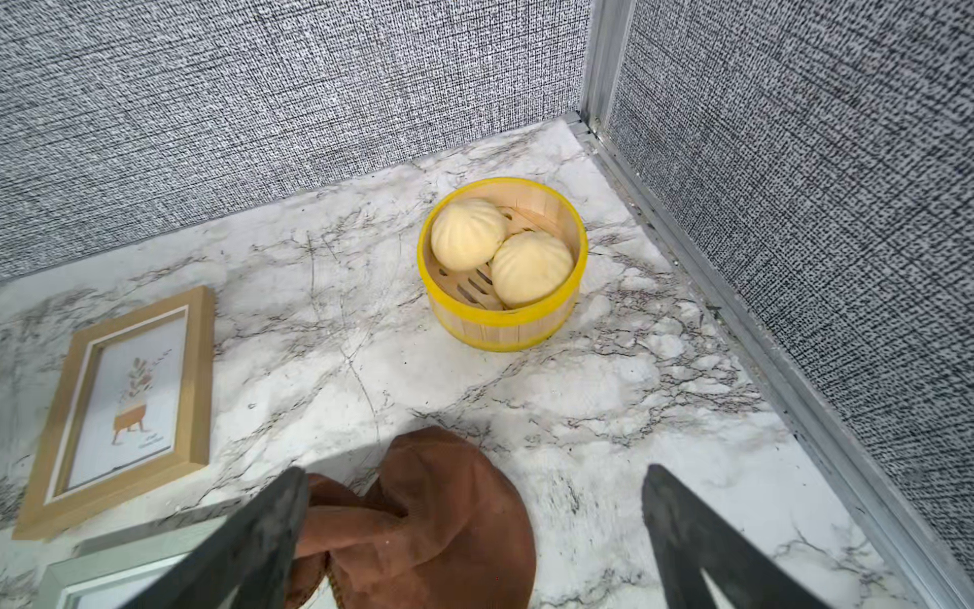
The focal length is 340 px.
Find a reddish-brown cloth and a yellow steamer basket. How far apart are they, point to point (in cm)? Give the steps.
Reddish-brown cloth: at (442, 517), depth ≈ 22.8 cm
Yellow steamer basket: at (500, 327), depth ≈ 29.3 cm
Offset in the image plane ≈ 12.1 cm
Depth offset = 29.3 - 22.8 = 6.5 cm
Total distance = sqrt(offset in the image plane^2 + depth offset^2) = sqrt(12.1^2 + 6.5^2) = 13.7 cm
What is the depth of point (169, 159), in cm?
43.2
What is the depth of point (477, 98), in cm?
48.1
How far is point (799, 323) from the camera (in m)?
0.309
